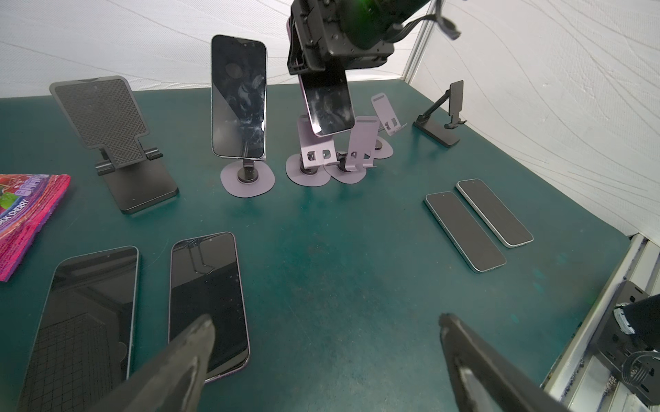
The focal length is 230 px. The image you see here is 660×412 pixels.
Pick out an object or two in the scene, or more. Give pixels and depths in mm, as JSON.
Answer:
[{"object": "pink-edged phone", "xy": [328, 104], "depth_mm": 324}, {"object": "empty purple phone stand", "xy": [312, 150], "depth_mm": 372}, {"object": "round-based purple stand", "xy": [247, 176], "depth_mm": 380}]

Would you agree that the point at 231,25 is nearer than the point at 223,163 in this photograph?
No

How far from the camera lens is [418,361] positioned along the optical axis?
261 mm

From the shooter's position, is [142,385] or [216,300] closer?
[142,385]

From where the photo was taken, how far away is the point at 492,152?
24.33 inches

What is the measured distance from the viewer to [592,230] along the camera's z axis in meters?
0.481

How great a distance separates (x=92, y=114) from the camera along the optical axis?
269 millimetres

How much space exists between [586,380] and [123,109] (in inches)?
25.66

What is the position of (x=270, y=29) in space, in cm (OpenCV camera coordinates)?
(-12.9, -37.3, 54.7)

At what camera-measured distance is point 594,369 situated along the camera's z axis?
0.296 meters

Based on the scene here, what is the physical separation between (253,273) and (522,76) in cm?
78.6

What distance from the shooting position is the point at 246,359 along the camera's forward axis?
0.752ft

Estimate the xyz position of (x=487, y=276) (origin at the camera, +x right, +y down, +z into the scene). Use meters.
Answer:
(0.250, 0.112, 0.355)

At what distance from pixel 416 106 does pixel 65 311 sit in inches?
31.83

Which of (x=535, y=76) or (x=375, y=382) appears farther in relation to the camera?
(x=535, y=76)

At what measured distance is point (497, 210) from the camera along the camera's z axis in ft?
1.482

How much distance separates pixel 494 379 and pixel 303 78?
322 millimetres

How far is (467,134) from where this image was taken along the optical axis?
2.159ft
